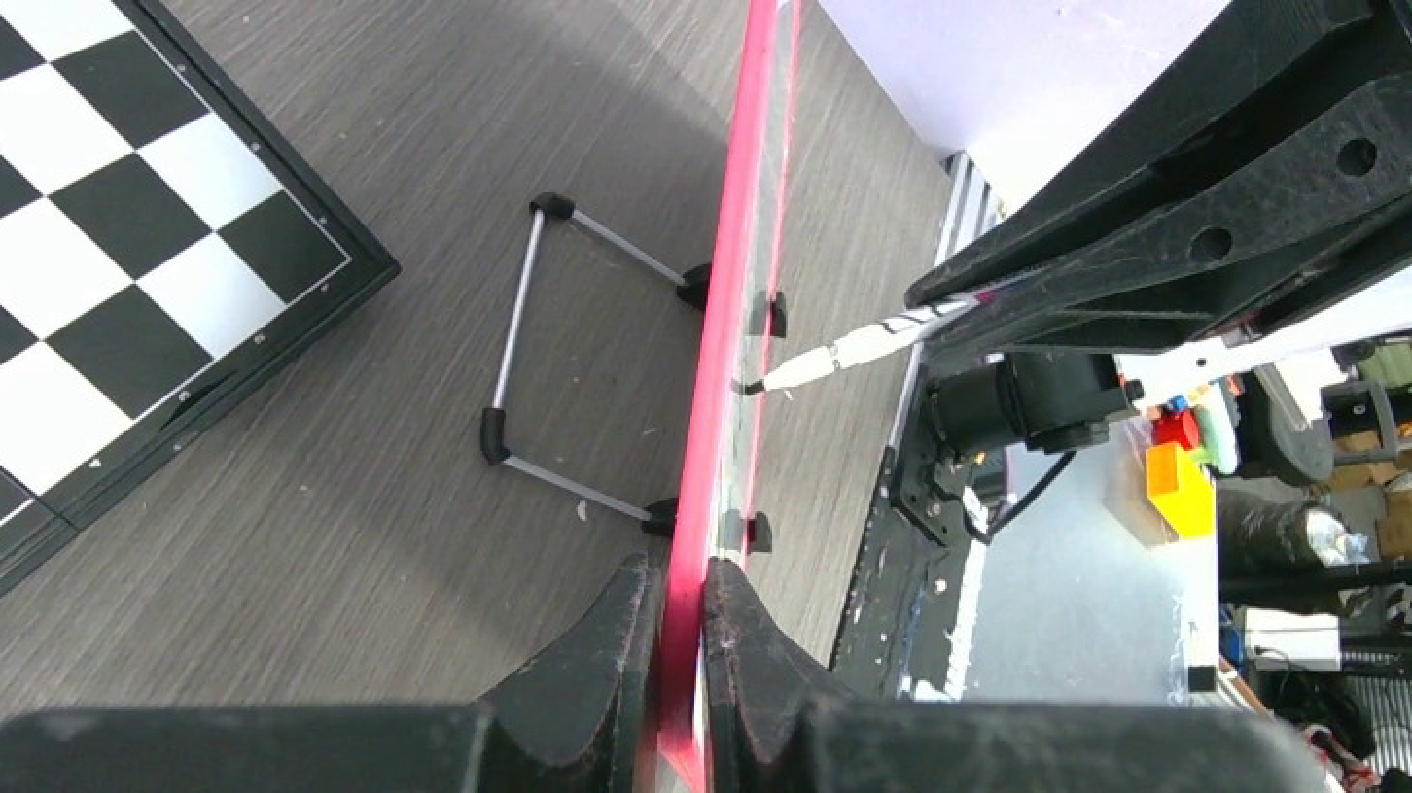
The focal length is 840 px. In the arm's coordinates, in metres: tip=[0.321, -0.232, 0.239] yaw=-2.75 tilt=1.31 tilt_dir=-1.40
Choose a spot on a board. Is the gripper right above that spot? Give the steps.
Board: pixel (121, 253)
Where the gripper would land: (299, 679)
Offset right in the image ≈ -0.088 m
Offset up in the image ≈ 0.136 m
Image right, in the arm's axes = (cos(yaw), sin(yaw)) = (cos(-2.75), sin(-2.75)) = (-0.924, -0.382)
Image up, in the arm's axes = (-sin(yaw), cos(yaw)) = (0.382, -0.924)
Move = offset right × image right + offset up × image up = -0.088 × (-0.924, -0.382) + 0.136 × (0.382, -0.924) = (0.133, -0.092) m
New position = tip + move = (0.321, -0.232) + (0.133, -0.092) = (0.454, -0.324) m
Length of the move = √(0.133² + (-0.092)²) = 0.162 m
Lined up (within 0.02 m)? 0.162 ≥ 0.02, so no
